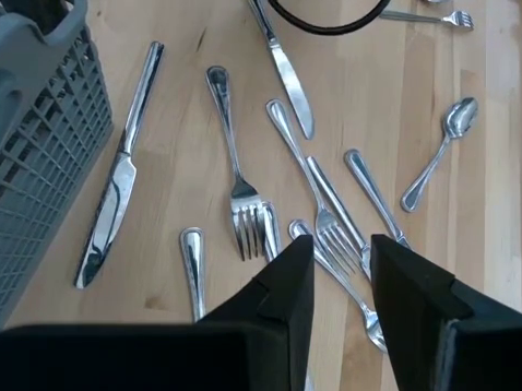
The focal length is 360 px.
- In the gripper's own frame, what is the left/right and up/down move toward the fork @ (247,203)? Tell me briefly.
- Go 0.064 m left and 0.063 m down.
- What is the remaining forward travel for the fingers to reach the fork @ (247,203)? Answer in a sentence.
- The approach-axis offset between the TCP and the fork @ (247,203) is 0.194 m.
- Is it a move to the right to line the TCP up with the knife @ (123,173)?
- No.
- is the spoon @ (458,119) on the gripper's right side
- Yes.
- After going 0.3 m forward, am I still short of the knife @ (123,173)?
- No.
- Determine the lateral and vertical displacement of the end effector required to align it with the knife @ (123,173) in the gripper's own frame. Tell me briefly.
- The gripper should go 0.165 m left and 0.032 m down.
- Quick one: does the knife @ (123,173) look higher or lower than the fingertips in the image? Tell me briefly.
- In the image, the knife @ (123,173) appears higher than the fingertips.
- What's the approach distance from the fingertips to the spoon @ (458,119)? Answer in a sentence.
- For the fingertips to be even with the spoon @ (458,119), the arm must advance 0.356 m.
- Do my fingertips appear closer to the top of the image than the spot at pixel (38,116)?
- No.
